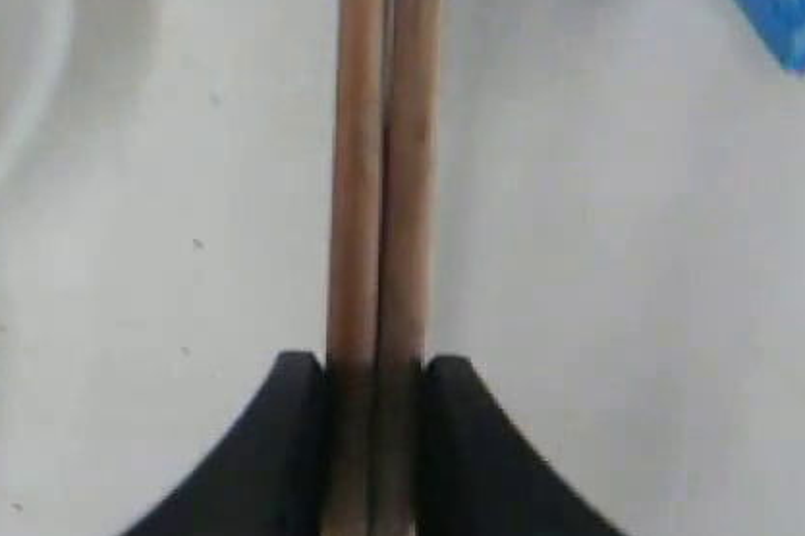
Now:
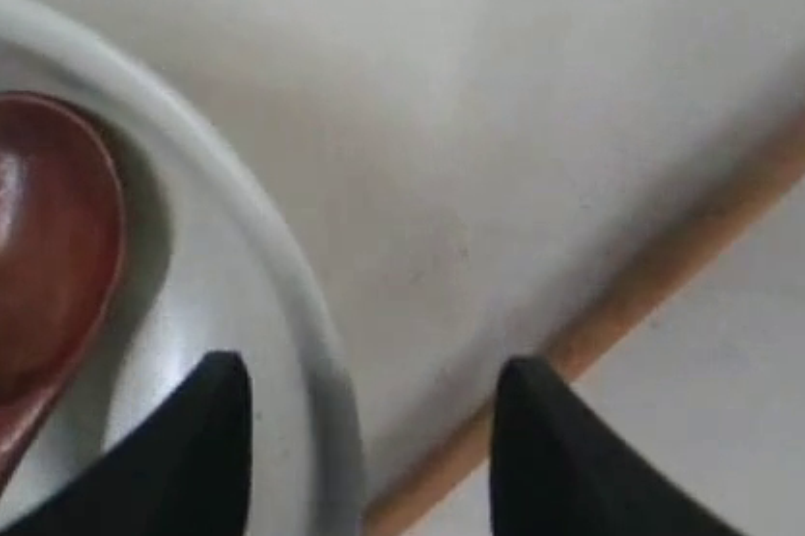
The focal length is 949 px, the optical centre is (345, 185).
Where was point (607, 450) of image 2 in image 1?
on the gripper
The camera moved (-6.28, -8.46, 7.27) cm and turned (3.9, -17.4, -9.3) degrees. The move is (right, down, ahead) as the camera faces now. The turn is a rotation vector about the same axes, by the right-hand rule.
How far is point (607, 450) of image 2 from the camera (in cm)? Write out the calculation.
Match in image 1: it moves with the camera, so can't triangulate
Estimated depth ≈ 9.2 cm
